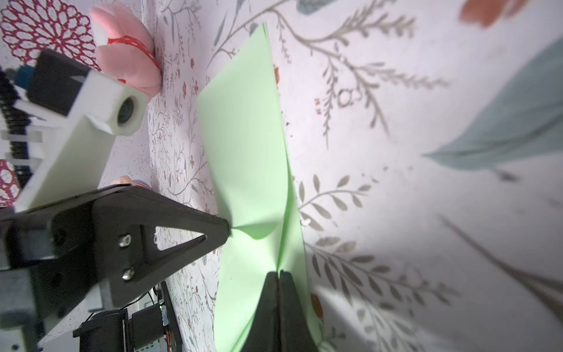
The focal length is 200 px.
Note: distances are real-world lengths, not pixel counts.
The segment joining point [361, 308] and point [327, 262] has a length of 18mm.
The segment joining the paper located at [243, 137] and point [182, 64] has a length of 171mm.
The segment joining point [266, 138] and point [216, 217] has a length of 77mm.
The segment joining point [422, 59] and point [236, 219] has a length of 131mm.
The nearer to the camera, of the paper located at [243, 137] and point [422, 59], is point [422, 59].
From the viewpoint of this photo, point [236, 219] is 145mm away.
Point [327, 262] appears at a camera distance of 81mm.
Comparing how far point [182, 64] and point [361, 308] are from the camera, the nearer is point [361, 308].
